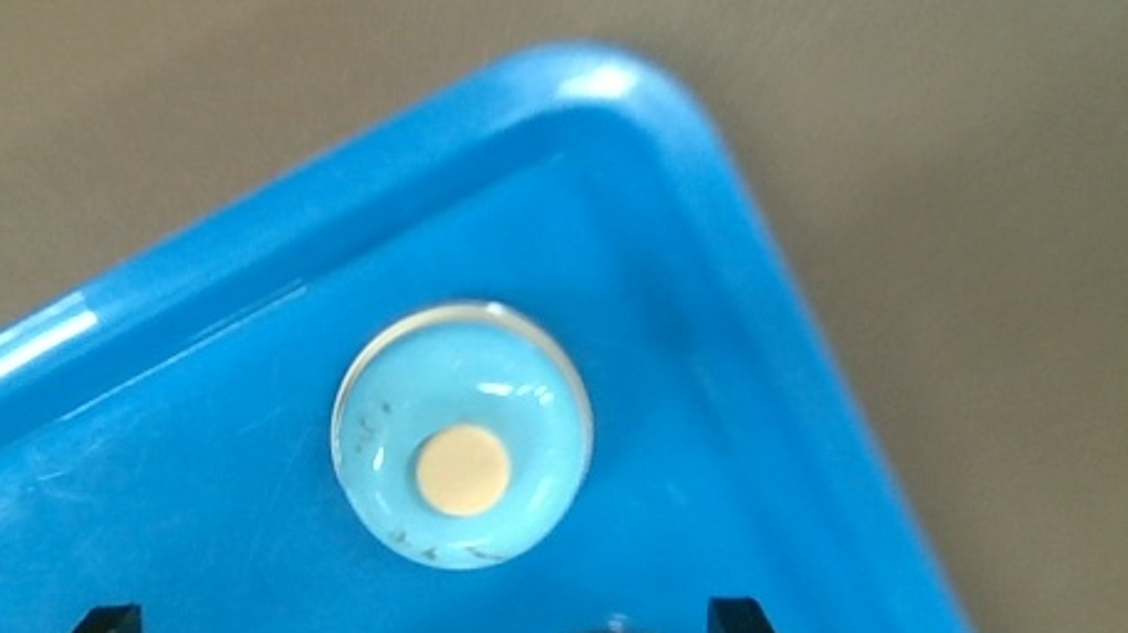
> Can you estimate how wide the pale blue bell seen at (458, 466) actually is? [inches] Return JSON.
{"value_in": 2.4}
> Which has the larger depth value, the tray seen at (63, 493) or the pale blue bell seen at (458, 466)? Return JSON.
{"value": "tray"}
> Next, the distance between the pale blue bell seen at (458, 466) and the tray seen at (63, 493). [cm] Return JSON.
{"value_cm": 11.3}
